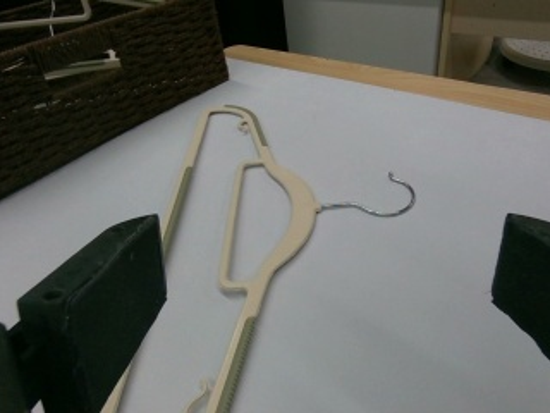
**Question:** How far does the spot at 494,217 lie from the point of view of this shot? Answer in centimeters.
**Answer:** That's 26.6 centimeters.

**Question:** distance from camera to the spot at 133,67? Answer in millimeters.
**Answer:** Approximately 441 millimeters.

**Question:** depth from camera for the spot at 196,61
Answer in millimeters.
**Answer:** Approximately 496 millimeters.

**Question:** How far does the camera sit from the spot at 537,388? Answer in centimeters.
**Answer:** The spot at 537,388 sits about 17.9 centimeters away.

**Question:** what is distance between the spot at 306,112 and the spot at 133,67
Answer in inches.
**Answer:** 8.2 inches or so.

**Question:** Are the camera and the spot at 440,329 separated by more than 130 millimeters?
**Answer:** yes

